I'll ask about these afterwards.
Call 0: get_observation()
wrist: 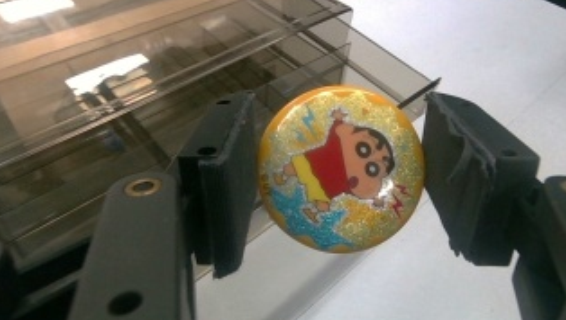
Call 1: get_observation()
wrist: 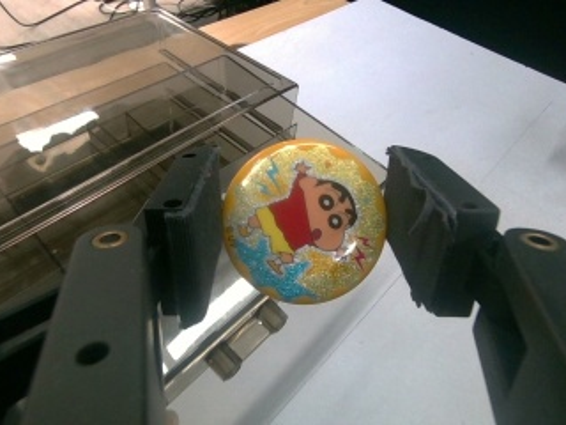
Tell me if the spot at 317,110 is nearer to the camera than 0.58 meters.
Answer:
Yes.
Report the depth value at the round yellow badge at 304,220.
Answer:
0.092 meters.
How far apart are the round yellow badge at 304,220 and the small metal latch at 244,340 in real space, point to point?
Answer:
0.073 meters.
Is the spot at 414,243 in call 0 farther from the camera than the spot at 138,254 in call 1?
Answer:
Yes.
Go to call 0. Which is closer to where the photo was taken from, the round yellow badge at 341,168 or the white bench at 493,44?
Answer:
The round yellow badge.
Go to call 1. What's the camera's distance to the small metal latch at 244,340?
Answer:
0.145 meters.
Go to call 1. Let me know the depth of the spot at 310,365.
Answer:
0.224 meters.
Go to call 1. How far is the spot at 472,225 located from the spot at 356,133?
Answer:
0.304 meters.
